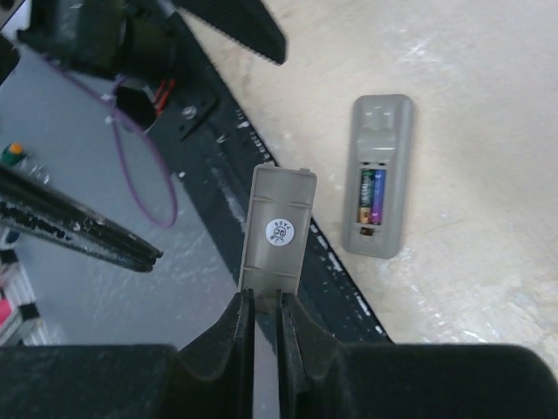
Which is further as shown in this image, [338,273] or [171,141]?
[171,141]

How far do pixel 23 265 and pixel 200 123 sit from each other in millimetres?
458

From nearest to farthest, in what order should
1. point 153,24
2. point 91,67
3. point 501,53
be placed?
point 501,53, point 91,67, point 153,24

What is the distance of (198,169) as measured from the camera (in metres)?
0.419

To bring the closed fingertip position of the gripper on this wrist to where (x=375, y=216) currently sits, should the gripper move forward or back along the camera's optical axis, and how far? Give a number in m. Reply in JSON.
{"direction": "forward", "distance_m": 0.160}

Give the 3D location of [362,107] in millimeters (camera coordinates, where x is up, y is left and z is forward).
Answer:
(82, -67, 309)

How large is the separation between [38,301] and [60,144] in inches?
10.68

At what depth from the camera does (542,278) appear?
0.882 ft

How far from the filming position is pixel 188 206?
43.0 cm

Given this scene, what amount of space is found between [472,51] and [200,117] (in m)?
0.261

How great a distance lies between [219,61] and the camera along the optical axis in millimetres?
403

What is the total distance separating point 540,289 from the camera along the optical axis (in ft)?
0.884

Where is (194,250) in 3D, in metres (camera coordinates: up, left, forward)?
(-0.047, 0.096, 0.429)

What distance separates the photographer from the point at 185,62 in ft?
1.368

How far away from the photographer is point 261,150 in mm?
381

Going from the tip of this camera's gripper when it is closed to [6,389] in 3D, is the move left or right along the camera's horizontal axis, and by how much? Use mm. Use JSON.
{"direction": "left", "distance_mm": 18}

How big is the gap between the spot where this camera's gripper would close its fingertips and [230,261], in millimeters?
261

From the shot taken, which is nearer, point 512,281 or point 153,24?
point 512,281

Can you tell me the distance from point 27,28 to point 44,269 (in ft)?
1.371

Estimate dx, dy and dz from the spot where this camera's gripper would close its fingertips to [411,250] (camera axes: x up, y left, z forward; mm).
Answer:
(-5, -114, 167)

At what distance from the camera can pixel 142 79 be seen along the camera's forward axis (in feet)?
1.366

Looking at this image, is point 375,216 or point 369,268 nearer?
point 375,216

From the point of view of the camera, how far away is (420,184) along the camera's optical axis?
307 mm

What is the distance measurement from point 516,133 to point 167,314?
403 millimetres

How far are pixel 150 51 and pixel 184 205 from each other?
0.168m

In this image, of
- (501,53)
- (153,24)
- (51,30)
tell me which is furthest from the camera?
(153,24)

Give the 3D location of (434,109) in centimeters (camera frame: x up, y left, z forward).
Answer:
(7.8, -12.1, 29.8)
